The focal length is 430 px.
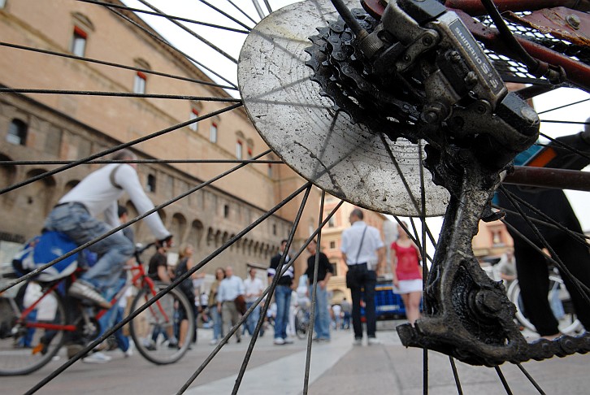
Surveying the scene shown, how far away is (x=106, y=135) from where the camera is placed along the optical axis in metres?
16.0

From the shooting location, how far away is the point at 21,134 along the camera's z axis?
13.4 meters

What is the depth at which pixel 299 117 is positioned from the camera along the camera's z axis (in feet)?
3.33

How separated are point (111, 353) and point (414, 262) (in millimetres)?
3374

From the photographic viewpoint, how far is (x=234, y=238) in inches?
36.9

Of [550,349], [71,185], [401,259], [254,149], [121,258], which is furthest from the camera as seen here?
[254,149]

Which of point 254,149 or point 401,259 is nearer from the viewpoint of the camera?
point 401,259

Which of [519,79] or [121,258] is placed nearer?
[519,79]

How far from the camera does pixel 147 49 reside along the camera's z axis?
1944 centimetres

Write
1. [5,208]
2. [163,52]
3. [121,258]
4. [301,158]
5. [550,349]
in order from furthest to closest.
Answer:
[163,52]
[5,208]
[121,258]
[301,158]
[550,349]

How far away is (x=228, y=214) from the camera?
78.3 ft

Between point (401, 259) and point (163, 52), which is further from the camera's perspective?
point (163, 52)

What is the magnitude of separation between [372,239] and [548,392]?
3.52 meters

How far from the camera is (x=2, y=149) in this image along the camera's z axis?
1234 centimetres

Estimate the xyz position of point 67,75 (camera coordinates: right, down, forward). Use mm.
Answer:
(-8000, -4279, 15258)

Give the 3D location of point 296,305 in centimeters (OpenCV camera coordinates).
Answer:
(3, 270, 1084)

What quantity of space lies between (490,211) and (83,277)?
3.10 meters

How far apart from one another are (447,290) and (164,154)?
66.4 feet

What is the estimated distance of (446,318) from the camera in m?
0.50

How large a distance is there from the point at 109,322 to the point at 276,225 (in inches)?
974

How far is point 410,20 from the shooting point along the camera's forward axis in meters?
0.57

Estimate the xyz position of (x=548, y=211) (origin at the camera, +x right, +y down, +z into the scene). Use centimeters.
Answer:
(136, 8, 233)

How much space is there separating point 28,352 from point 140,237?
578 inches
